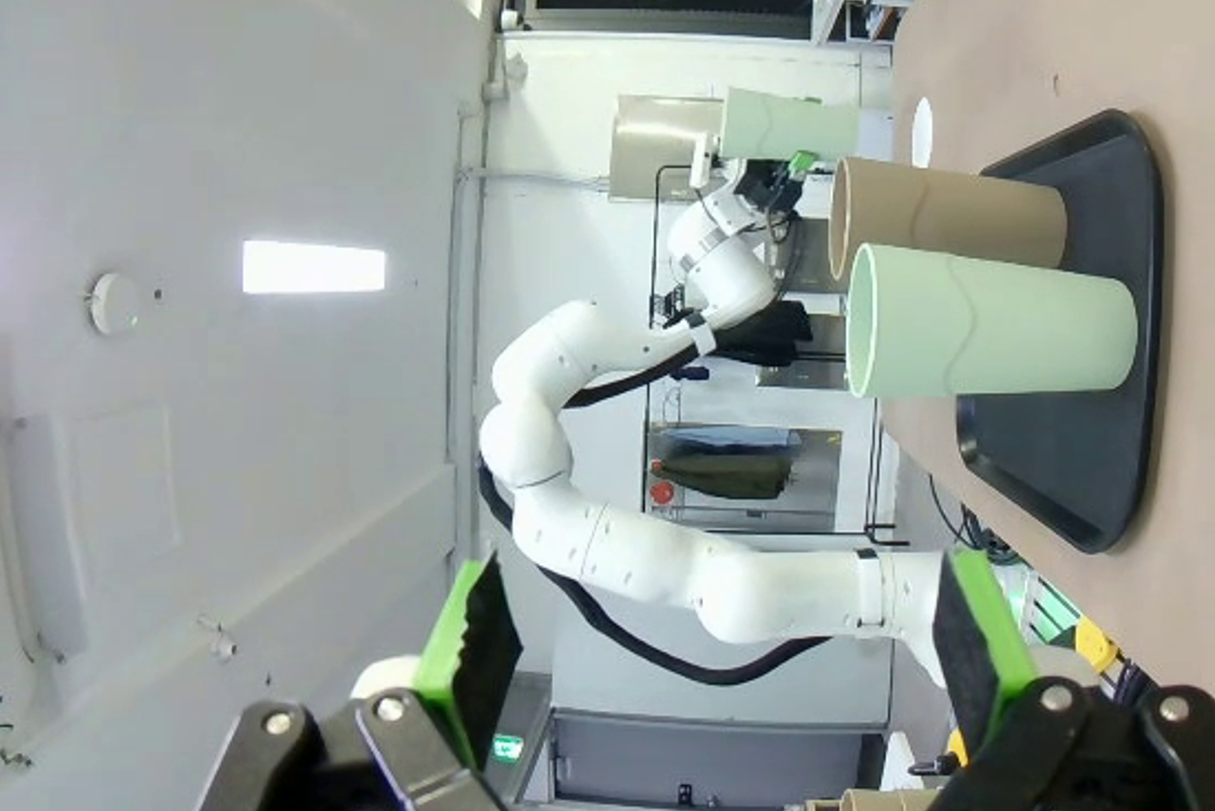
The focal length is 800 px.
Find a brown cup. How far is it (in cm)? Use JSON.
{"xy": [886, 204], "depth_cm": 50.1}
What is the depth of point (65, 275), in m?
1.469
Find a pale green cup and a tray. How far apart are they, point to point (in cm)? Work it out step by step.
Pale green cup: at (939, 325), depth ≈ 40.1 cm
Tray: at (1063, 454), depth ≈ 49.9 cm
Difference in the image plane ≈ 14.3 cm
Depth difference = 49.9 - 40.1 = 9.8 cm
Straight-line distance = sqrt(difference in the image plane^2 + depth difference^2) = sqrt(14.3^2 + 9.8^2) = 17.3 cm
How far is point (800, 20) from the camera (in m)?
4.451
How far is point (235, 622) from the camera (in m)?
2.180
